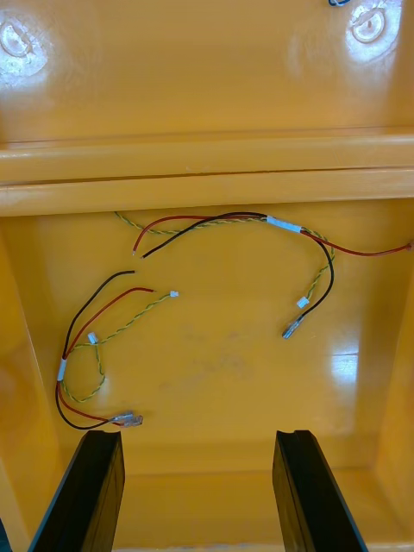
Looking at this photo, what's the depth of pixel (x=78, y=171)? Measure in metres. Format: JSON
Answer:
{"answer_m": 0.17}
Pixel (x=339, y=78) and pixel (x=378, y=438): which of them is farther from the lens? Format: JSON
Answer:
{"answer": "pixel (x=378, y=438)"}
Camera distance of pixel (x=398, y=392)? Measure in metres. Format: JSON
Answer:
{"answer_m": 0.29}
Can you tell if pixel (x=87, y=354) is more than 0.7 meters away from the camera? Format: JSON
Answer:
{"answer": false}
